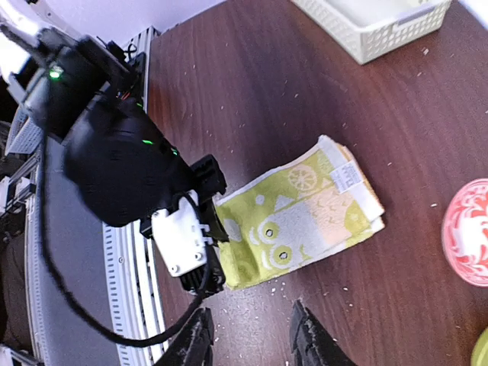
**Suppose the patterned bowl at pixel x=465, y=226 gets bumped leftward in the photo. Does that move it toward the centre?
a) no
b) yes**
b

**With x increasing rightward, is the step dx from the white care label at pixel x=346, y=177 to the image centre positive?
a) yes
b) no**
b

